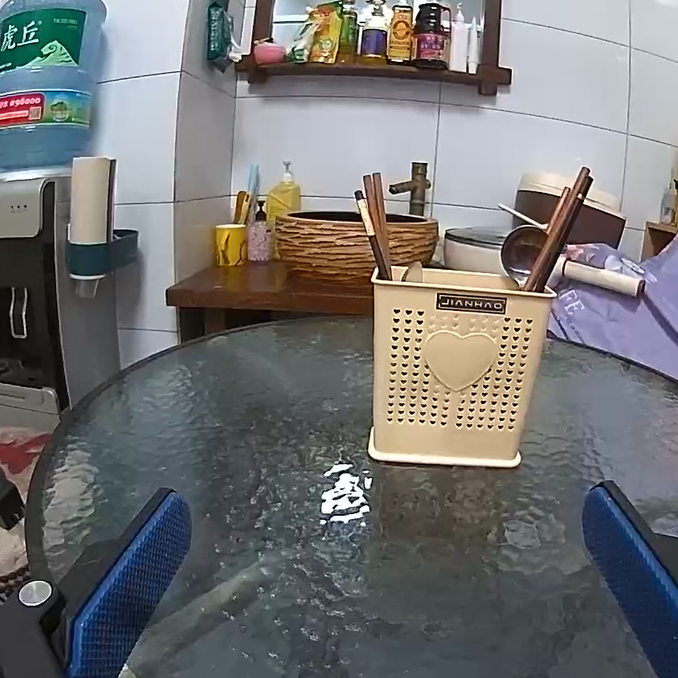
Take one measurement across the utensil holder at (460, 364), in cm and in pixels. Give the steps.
True span ≈ 13.0 cm
Opposite edges: (374, 362), (535, 375)
Span in the image = √((535 − 374)² + (375 − 362)²) = 162 px
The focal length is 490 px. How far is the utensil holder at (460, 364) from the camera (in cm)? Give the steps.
Depth = focal length × true span ÷ span in the image = 490 × 13.0 ÷ 162 = 39.3 cm
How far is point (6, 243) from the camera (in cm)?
71.7
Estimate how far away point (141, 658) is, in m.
0.20
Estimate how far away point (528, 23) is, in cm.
120.3
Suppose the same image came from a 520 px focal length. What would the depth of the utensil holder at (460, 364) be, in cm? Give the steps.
Depth = focal length × true span ÷ span in the image = 520 × 13.0 ÷ 162 = 41.7 cm
